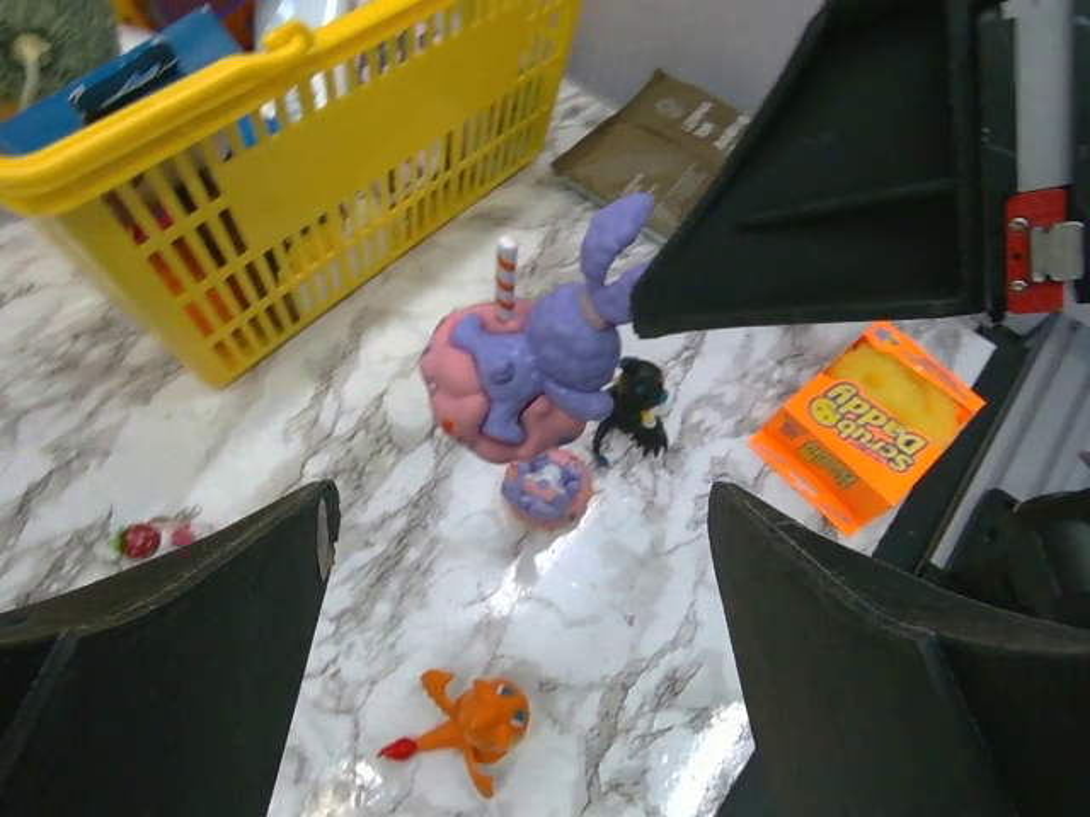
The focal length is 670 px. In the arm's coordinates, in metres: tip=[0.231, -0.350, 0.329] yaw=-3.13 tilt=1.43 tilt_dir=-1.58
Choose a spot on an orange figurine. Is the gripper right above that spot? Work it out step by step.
Orange figurine: pixel (489, 714)
Going straight down, the gripper lands at: (494, 694)
Gap right in the picture ≈ -0.002 m
Gap up in the picture ≈ -0.010 m
Picture right, in the arm's axes = (cos(yaw), sin(yaw)) = (cos(-3.13), sin(-3.13)) = (-1.000, -0.012)
Picture up, in the arm's axes = (-sin(yaw), cos(yaw)) = (0.012, -1.000)
Move = gap right * picture right + gap up * picture up = -0.002 * (-1.000, -0.012) + (-0.010) * (0.012, -1.000) = (0.002, 0.010) m
Goal = tip + move = (0.231, -0.350) + (0.002, 0.010) = (0.233, -0.340) m
Length of the move = sqrt(0.002^2 + 0.010^2) = 0.010 m
Lined up (within 0.02 m)? 0.010 < 0.02, so yes
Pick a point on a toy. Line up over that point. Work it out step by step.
Toy: pixel (547, 489)
Going straight down, the gripper lands at: (494, 694)
Gap right in the picture ≈ 0.029 m
Gap up in the picture ≈ 0.126 m
Picture right, in the arm's axes = (cos(yaw), sin(yaw)) = (cos(-3.13), sin(-3.13)) = (-1.000, -0.012)
Picture up, in the arm's axes = (-sin(yaw), cos(yaw)) = (0.012, -1.000)
Move = gap right * picture right + gap up * picture up = 0.029 * (-1.000, -0.012) + 0.126 * (0.012, -1.000) = (-0.027, -0.126) m
Goal = tip + move = (0.231, -0.350) + (-0.027, -0.126) = (0.204, -0.476) m
Length of the move = sqrt((-0.027)^2 + (-0.126)^2) = 0.129 m
Lined up before moving (within 0.02 m)? 0.129 >= 0.02, so no
